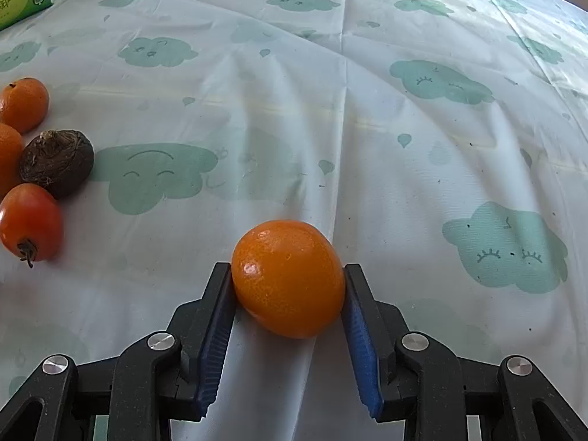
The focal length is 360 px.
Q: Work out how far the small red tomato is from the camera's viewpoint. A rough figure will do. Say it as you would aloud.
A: One hundred fifteen millimetres
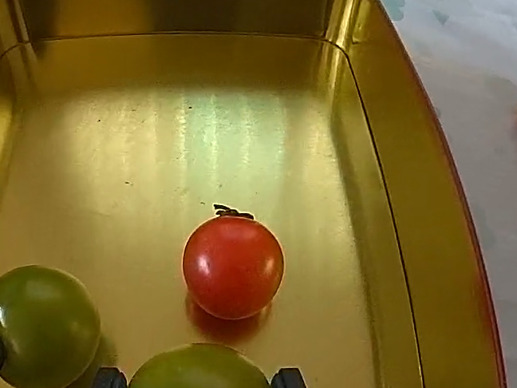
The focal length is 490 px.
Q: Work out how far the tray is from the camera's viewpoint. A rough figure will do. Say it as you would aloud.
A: Two hundred seven millimetres
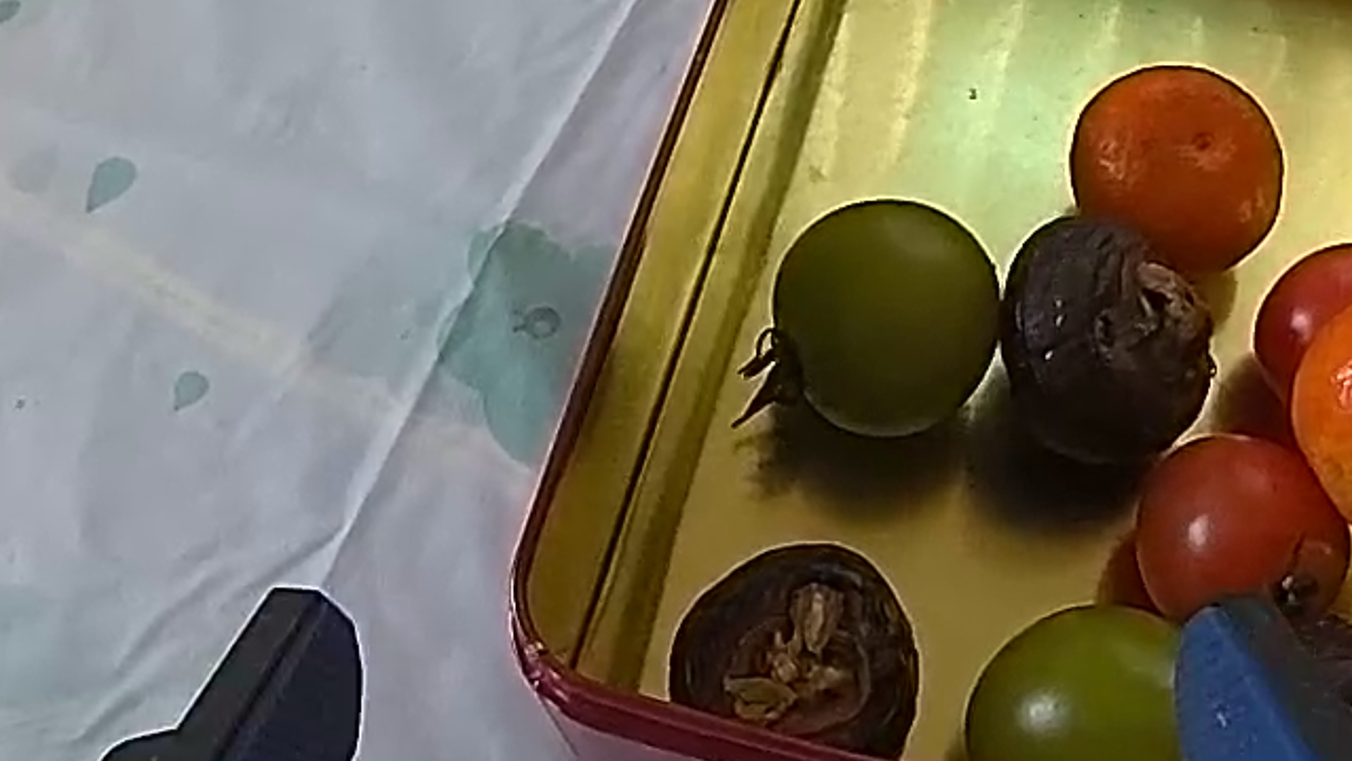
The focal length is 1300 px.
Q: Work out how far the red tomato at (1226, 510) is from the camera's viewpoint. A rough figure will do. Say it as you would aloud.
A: One hundred seventy-two millimetres
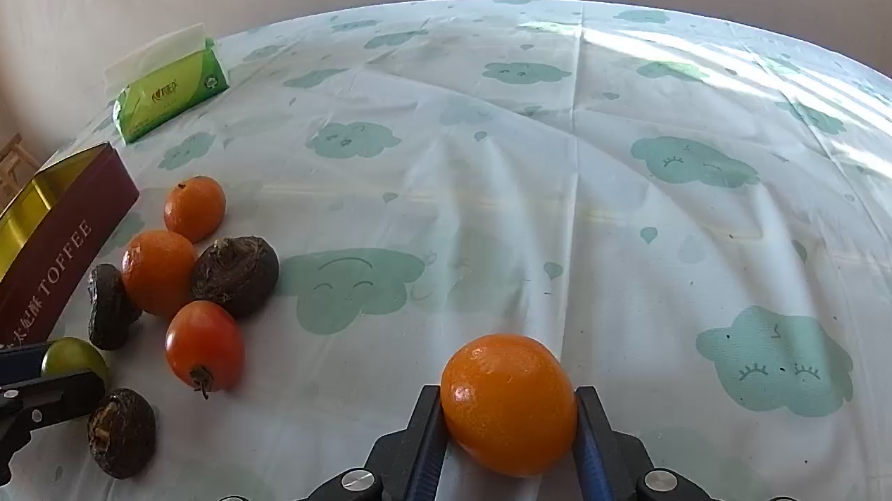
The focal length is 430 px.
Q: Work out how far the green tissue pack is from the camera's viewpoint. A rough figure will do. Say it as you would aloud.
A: Three hundred two millimetres
